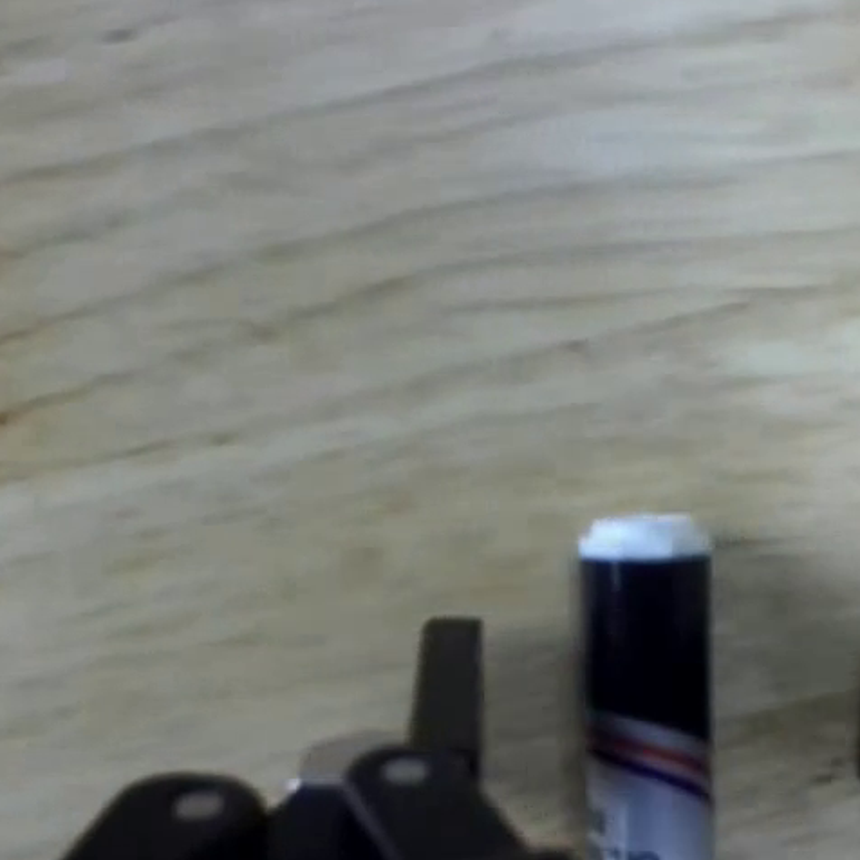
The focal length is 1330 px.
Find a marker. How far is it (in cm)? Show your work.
Pixel: (645, 553)
Endpoints: (588, 748), (711, 747)
Size in pixels = √((711 - 588)² + (748 - 747)²) = 123 px
True size ≈ 1.5 cm
Depth = focal length · true size / size in pixels = 1330 · 1.5 / 123 = 16.2 cm
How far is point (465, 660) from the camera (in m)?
0.150
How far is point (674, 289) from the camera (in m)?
0.166
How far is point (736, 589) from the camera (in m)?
0.169
